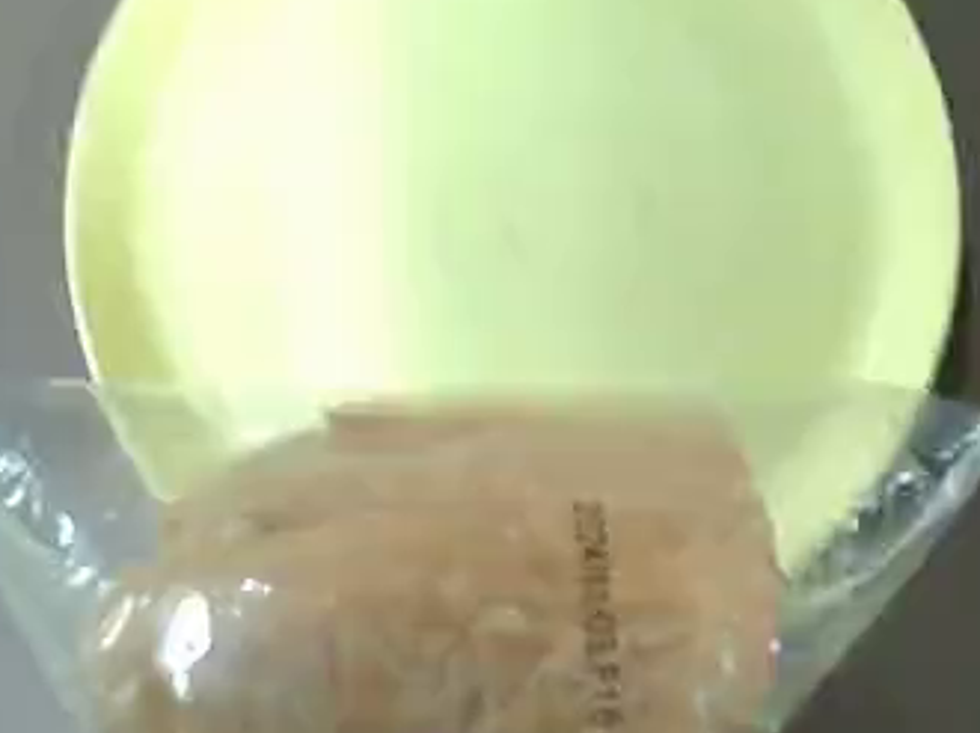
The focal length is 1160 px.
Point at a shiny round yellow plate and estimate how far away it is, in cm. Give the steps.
Pixel: (509, 84)
Opposite edges: (87, 84), (936, 84)
Size in pixels = 936 − 87 = 849 px
Actual size ≈ 17.7 cm
Distance from the camera = focal length × actual size ÷ size in pixels = 1160 × 17.7 ÷ 849 = 24.2 cm
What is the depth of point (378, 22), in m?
0.252
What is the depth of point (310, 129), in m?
0.254
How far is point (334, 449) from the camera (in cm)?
15.0
